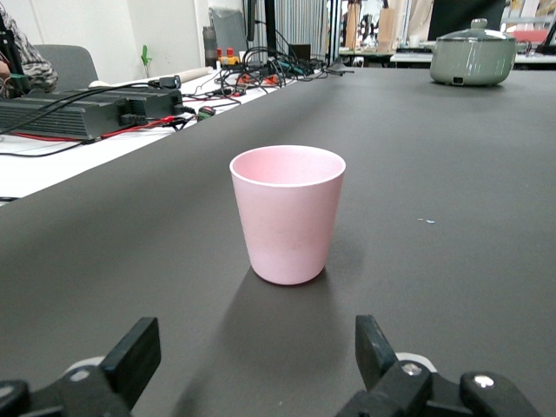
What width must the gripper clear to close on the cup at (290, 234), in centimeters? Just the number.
6.4

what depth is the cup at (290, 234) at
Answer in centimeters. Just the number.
21.0

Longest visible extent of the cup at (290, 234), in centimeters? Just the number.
10.0

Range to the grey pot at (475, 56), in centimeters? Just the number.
102.5

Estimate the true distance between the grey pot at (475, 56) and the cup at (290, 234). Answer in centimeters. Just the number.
112.3

